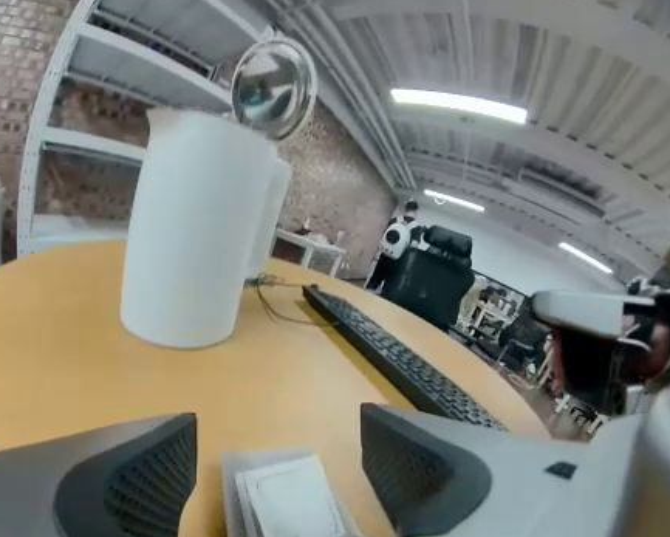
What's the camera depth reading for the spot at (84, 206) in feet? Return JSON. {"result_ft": 2.9}
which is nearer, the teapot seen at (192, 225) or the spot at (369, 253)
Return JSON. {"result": "teapot seen at (192, 225)"}
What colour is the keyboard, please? The keyboard is black.
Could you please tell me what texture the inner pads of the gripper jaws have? The inner pads have a ridged, grid-like texture.
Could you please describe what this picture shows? A robot gripper's two jaws are over a round table holding a pitcher with an open lid, a keyboard and a small flat item, in a workshop-like room with shelves, a chair and ceiling lights.
